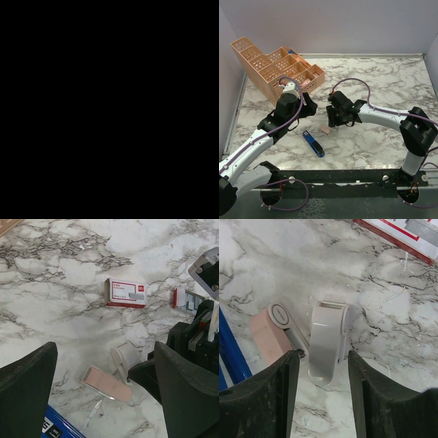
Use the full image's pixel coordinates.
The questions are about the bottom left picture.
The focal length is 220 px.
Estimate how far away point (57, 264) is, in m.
0.315
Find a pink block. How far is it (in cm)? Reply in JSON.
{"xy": [106, 382], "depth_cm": 28.6}
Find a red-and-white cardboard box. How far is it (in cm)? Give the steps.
Location: (124, 292)
Edge pixels: (104, 291), (146, 294)
Size in pixels = sqrt((146 - 104)^2 + (294 - 291)^2) = 42 px
Physical size ≈ 6.9 cm
Depth = focal length * physical size / size in pixels = 220 * 6.9 / 42 = 36.1 cm
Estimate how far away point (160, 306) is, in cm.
38.9
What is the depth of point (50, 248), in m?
0.314
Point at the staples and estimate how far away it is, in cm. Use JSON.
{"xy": [188, 301], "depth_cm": 40.7}
